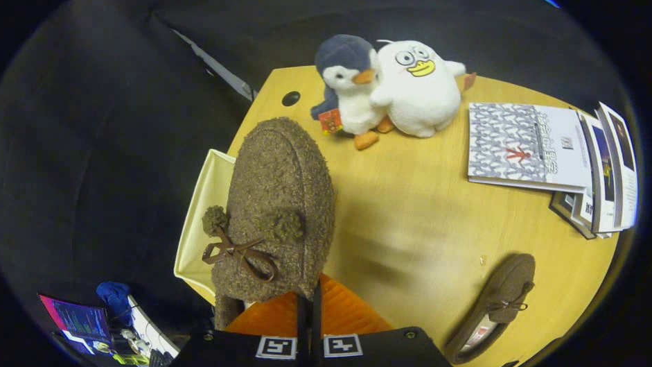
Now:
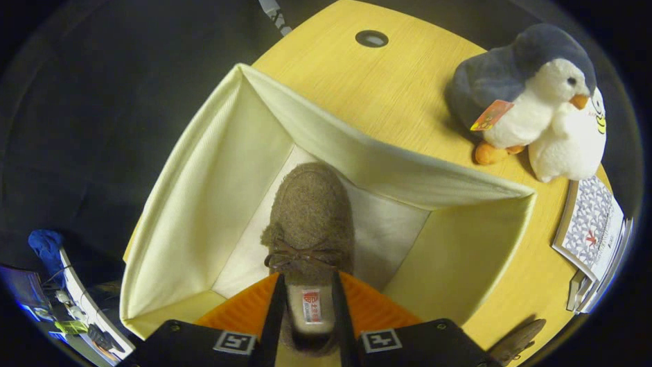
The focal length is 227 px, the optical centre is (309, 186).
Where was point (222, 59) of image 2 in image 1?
[219, 135]
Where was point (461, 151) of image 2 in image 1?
[349, 146]
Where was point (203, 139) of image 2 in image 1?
[204, 177]
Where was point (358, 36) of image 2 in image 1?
[283, 99]
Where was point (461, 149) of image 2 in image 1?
[348, 145]
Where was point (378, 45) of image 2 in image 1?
[294, 102]
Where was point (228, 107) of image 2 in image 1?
[211, 164]
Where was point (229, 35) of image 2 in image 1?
[217, 117]
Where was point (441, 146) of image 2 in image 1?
[335, 148]
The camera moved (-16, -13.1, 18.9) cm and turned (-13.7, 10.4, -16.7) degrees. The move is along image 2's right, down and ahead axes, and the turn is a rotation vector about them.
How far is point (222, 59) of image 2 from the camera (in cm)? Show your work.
In image 1: (219, 135)
Lens distortion: too large to triangulate
Estimated depth ≈ 57.7 cm
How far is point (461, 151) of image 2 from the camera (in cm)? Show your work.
In image 1: (349, 146)
Lens distortion: too large to triangulate
Estimated depth ≈ 25.1 cm
